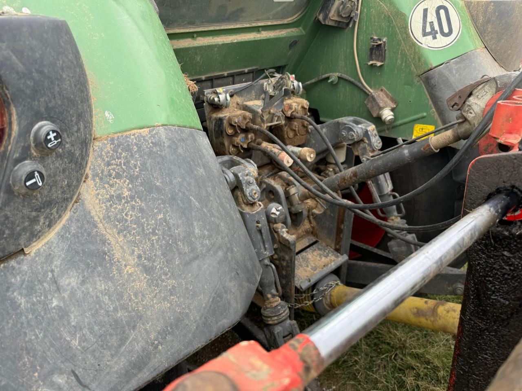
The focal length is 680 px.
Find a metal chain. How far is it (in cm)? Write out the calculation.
Pixel: (310, 294)
Edges: (288, 306), (339, 282)
Span in the image = √((339 - 288)² + (306 - 282)²) = 56 px
Real span ≈ 15.7 cm
Depth = focal length · real span / span in the image = 680 · 15.7 / 56 = 190.6 cm
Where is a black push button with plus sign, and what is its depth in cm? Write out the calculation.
Pixel: (45, 137)
Edges: (44, 121), (46, 154)
Span in the image = √((46 - 44)² + (154 - 121)²) = 33 px
Real span ≈ 5.5 cm
Depth = focal length · real span / span in the image = 680 · 5.5 / 33 = 113.3 cm
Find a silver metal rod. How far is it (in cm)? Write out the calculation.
Pixel: (403, 281)
Edges: (317, 347), (511, 195)
Span in the image = √((511 - 317)² + (347 - 195)²) = 246 px
Real span ≈ 38.3 cm
Depth = focal length · real span / span in the image = 680 · 38.3 / 246 = 105.9 cm
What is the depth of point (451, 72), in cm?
188.5
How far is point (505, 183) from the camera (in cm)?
122.5
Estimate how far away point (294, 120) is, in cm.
202.2
